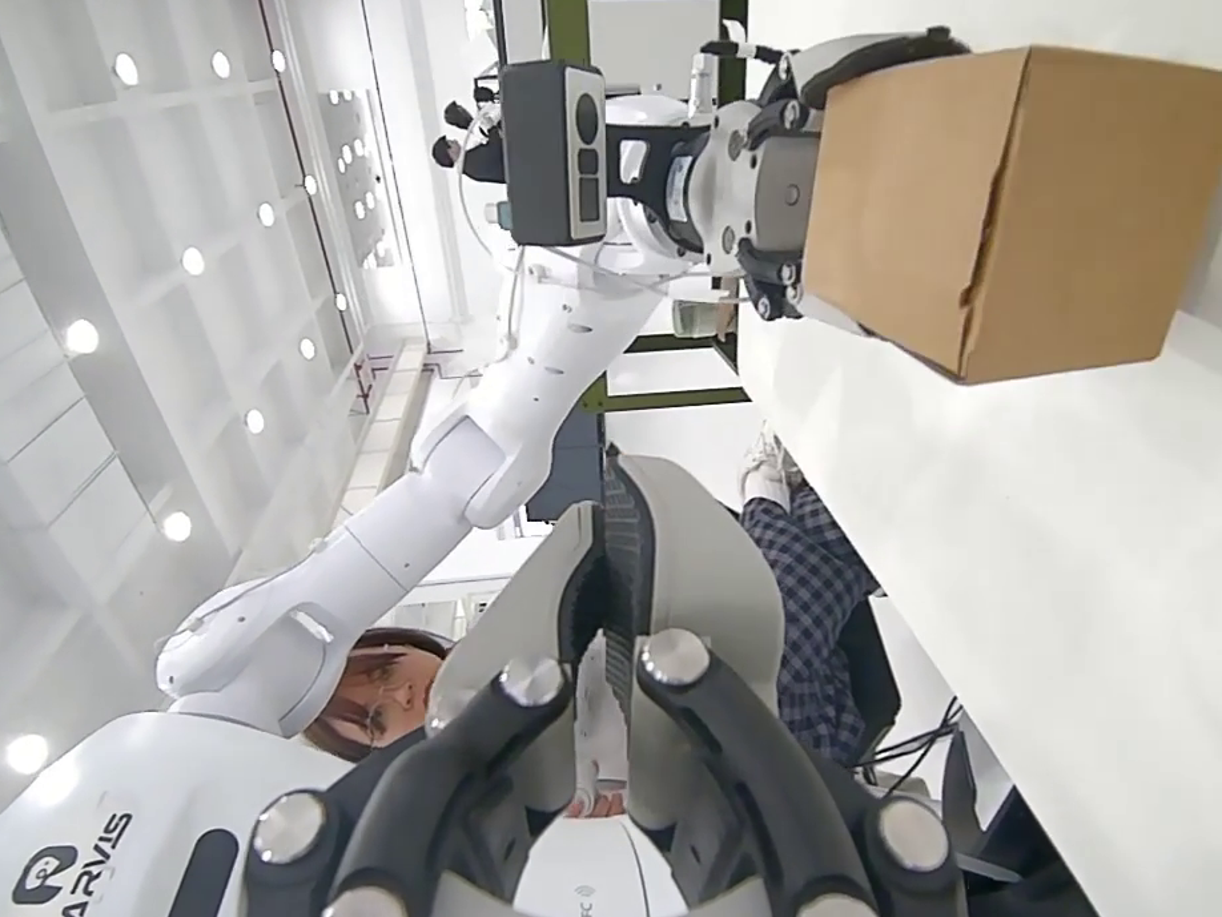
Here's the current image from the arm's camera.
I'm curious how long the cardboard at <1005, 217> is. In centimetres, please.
12.0 cm
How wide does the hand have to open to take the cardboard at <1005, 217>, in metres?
0.082 m
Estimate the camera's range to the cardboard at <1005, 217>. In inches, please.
6.3 in
